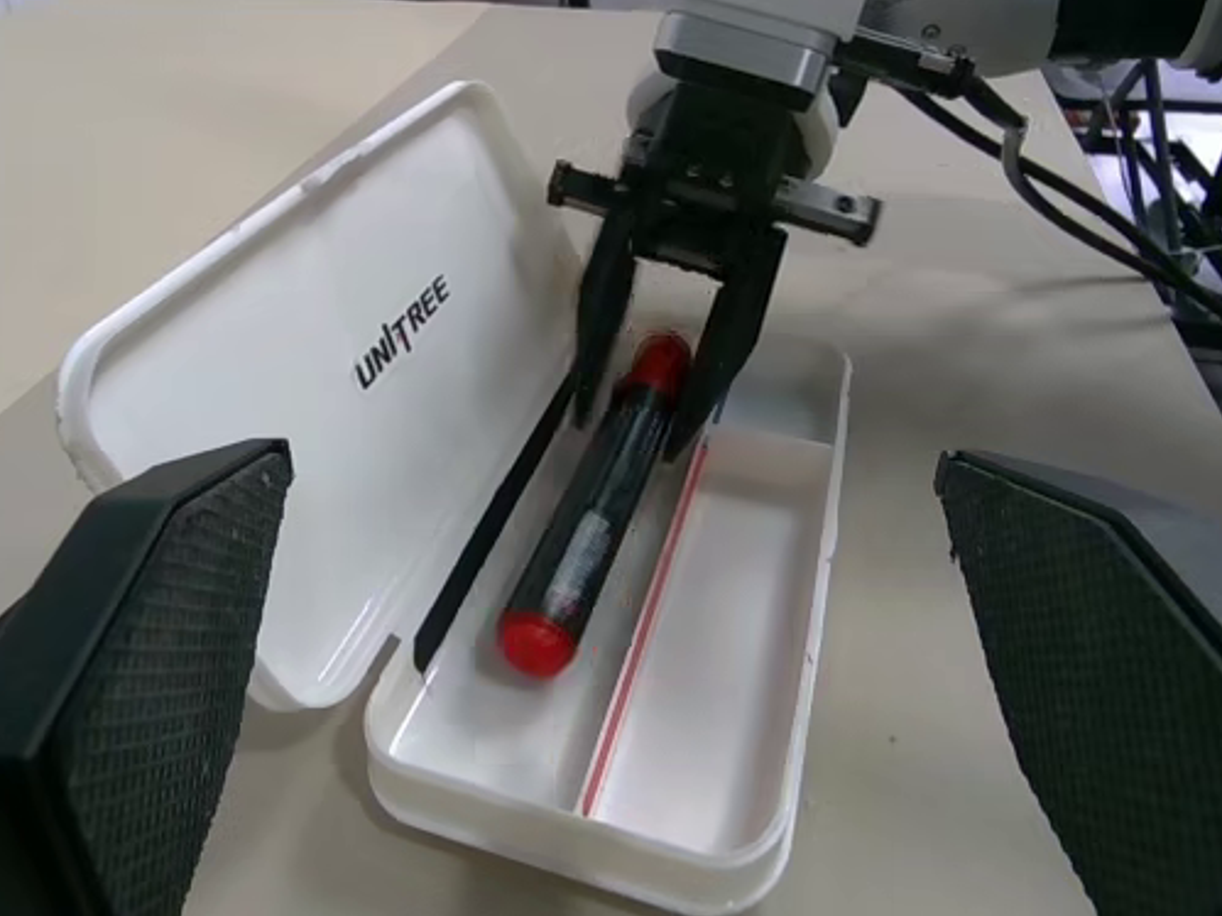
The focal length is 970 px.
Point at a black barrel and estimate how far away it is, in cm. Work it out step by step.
Location: (603, 498)
Endpoints: (566, 491), (631, 519)
Apparent size = √((631 - 566)² + (519 - 491)²) = 71 px
True size ≈ 1.8 cm
Distance from the camera = focal length × true size / apparent size = 970 × 1.8 / 71 = 24.6 cm
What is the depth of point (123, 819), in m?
0.064
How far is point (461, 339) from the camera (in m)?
0.284
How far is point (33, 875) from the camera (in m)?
0.059
